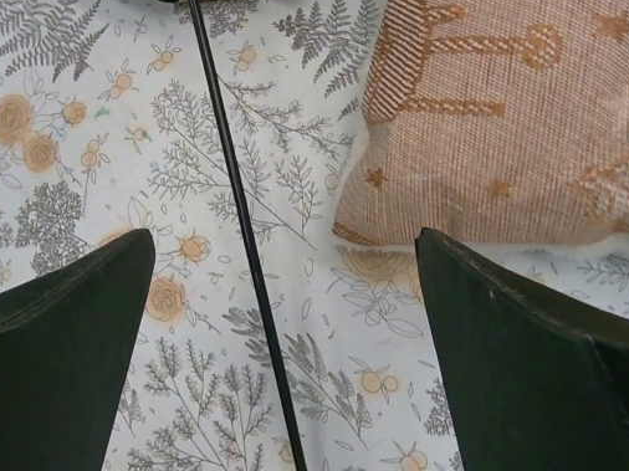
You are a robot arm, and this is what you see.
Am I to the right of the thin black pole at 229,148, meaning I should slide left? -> Yes
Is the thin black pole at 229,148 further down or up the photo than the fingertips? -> In the photo, the thin black pole at 229,148 appears further up.
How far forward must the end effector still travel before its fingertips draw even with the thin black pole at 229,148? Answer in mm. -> Around 98 millimetres to go.
